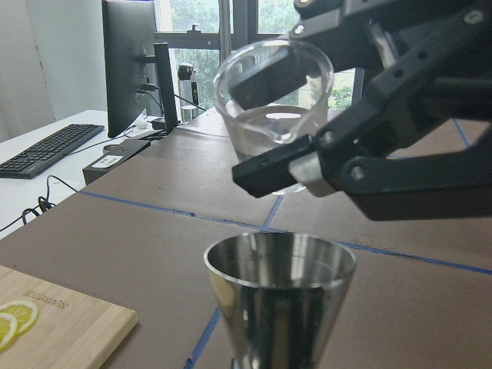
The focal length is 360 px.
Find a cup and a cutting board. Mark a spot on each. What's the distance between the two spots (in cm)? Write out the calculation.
Cup: pixel (272, 86), depth ≈ 16.6 cm
Cutting board: pixel (79, 328), depth ≈ 40.5 cm
Gap across the image ≈ 29.0 cm
Depth gap = 40.5 − 16.6 = 23.9 cm
Straight-line distance = √(gap across the image² + depth gap²) = √(29.0² + 23.9²) = 37.6 cm
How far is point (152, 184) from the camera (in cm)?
75.7
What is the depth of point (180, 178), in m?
0.782
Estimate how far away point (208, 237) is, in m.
0.589
